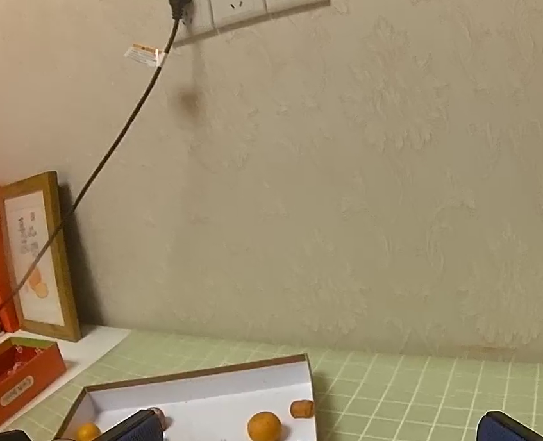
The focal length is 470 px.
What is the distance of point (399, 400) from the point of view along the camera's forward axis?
0.53 meters

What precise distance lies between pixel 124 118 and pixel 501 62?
590mm

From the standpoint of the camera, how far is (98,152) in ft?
2.75

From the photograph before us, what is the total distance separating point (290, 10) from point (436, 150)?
0.871 feet

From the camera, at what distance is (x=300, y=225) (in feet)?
2.22

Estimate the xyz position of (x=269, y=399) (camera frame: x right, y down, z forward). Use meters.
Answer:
(-0.005, 0.228, 0.588)

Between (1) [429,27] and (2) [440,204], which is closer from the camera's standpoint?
(1) [429,27]

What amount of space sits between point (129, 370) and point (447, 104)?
0.61m

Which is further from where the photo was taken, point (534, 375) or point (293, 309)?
point (293, 309)

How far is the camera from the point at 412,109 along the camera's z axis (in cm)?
55.8

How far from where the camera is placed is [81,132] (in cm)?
84.9

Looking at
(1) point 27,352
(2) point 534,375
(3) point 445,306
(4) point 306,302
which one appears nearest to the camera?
(2) point 534,375

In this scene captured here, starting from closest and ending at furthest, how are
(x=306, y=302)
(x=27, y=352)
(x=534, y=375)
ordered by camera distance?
(x=534, y=375), (x=306, y=302), (x=27, y=352)

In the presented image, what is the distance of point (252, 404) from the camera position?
58.3cm

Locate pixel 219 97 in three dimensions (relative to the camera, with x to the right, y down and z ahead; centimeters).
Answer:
(-7.7, -18.0, 68.5)

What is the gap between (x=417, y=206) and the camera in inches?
23.14

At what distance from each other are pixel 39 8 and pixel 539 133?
91.2cm

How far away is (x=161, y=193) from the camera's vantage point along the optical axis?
788mm

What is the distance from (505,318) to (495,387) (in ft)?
0.33

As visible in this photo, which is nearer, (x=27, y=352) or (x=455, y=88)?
(x=455, y=88)

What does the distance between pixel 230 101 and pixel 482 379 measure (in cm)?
50.7

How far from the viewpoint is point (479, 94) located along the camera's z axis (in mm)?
513

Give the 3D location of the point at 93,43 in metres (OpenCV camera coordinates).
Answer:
(-0.318, -0.323, 0.777)
